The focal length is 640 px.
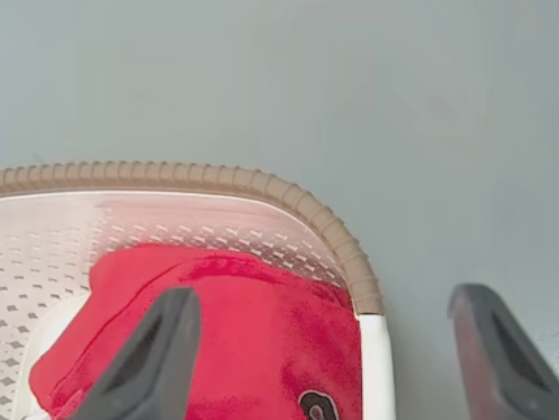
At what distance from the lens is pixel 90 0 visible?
0.498 metres

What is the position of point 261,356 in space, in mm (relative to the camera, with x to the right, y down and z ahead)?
(-8, 64, 271)

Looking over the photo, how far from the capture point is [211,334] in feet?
0.921

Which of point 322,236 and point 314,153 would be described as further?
point 314,153

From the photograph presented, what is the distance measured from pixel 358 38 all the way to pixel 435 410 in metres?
0.230

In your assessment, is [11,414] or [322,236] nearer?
[322,236]

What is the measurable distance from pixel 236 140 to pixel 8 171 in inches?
6.06

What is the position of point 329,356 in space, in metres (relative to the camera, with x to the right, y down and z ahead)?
(0.021, 0.063, 0.270)

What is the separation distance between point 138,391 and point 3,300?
330 mm

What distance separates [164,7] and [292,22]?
103 millimetres

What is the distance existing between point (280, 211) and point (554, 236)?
0.166 metres

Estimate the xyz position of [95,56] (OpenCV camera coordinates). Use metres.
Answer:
(-0.134, -0.111, 0.480)

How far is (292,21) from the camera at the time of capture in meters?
0.428

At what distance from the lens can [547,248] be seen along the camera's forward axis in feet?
1.079

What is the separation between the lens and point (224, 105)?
42.7cm

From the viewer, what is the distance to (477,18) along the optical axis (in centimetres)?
38.3

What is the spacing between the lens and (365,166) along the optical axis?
37.8 cm

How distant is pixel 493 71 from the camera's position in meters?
0.370

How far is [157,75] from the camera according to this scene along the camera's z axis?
0.455m

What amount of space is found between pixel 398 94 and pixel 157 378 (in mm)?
325
